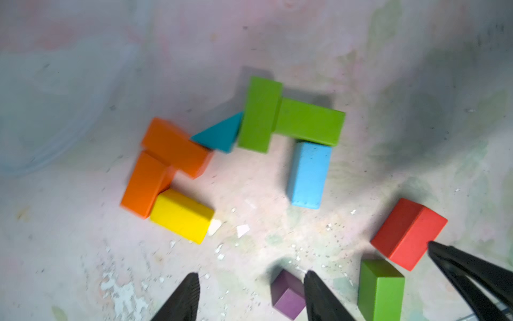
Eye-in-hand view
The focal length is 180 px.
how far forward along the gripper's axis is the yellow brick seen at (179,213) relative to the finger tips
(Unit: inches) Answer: 3.1 in
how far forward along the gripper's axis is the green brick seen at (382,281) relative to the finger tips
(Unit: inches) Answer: 2.1 in
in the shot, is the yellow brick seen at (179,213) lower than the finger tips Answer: No
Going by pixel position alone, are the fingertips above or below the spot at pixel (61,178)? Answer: Below
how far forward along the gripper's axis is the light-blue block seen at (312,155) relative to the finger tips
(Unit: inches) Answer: 3.6 in
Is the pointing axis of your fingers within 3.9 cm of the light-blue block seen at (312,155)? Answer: No
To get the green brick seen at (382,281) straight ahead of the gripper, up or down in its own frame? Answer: Down
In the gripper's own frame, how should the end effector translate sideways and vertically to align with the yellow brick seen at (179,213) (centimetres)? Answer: Left: 7.3 cm, down: 3.0 cm
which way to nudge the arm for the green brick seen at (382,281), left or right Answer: Right
